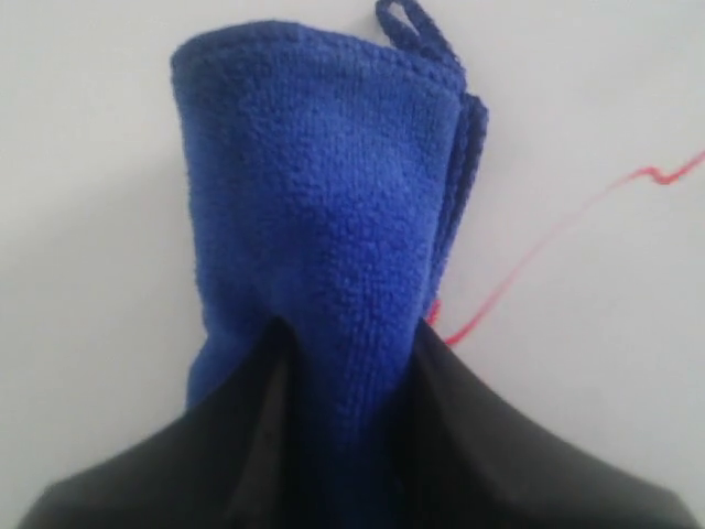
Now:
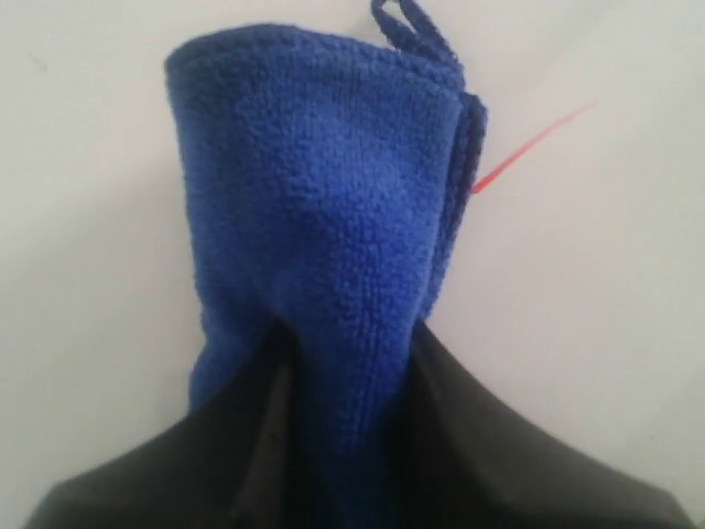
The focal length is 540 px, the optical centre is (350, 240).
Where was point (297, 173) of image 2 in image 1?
moved
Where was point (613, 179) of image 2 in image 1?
out of view
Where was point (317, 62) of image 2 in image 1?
moved
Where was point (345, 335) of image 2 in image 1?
moved
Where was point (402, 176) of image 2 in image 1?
moved
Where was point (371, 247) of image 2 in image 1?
moved
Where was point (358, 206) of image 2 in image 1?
moved
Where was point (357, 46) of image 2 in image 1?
moved
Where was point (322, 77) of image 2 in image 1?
moved
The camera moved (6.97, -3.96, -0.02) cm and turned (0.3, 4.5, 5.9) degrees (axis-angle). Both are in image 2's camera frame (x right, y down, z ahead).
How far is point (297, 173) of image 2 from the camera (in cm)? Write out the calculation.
Same point in image 1: it moved, so can't triangulate
Estimated depth ≈ 9.5 cm
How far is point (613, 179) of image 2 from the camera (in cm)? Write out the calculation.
Same point in image 1: out of view, so can't triangulate
Estimated depth ≈ 14.8 cm
